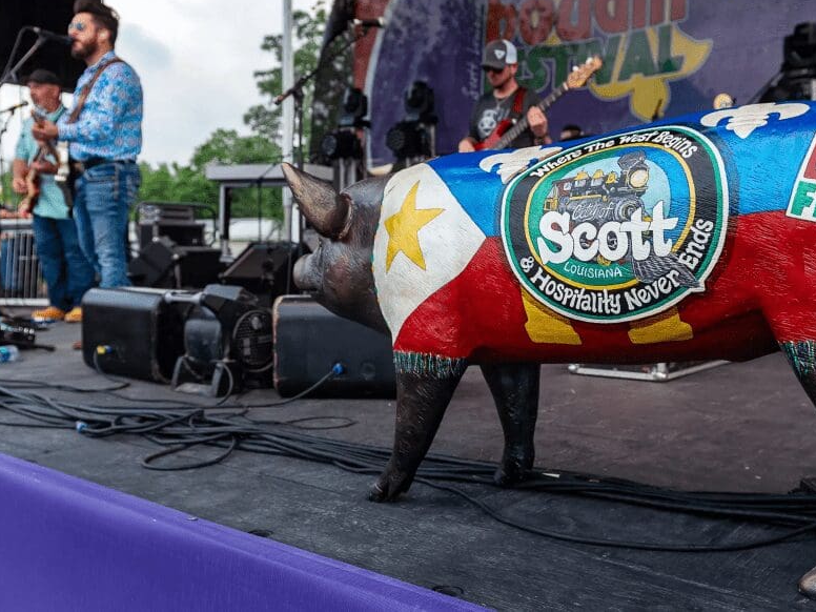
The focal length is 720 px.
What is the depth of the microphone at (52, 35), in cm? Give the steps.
Edges: (28, 28), (71, 39)
Real size across the line of sight: about 23.9 cm
Apparent size = sqrt((71 - 28)^2 + (39 - 28)^2) = 44 px
Distance = focal length * real size / apparent size = 720 * 23.9 / 44 = 391.1 cm
